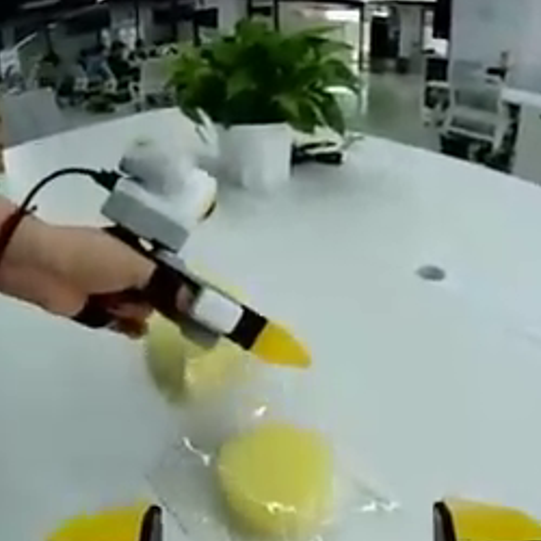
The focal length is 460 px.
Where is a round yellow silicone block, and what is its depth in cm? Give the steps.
Position in the image: (278, 466)
Endpoints: (219, 481), (332, 481)
Span in the image = 332 − 219 = 113 px
True span ≈ 7.6 cm
Distance from the camera = focal length × true span ÷ span in the image = 460 × 7.6 ÷ 113 = 30.9 cm
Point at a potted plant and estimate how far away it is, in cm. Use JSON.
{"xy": [262, 83], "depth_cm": 73.7}
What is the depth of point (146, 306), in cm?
32.6
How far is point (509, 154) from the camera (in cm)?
289.4
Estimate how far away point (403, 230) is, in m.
0.704
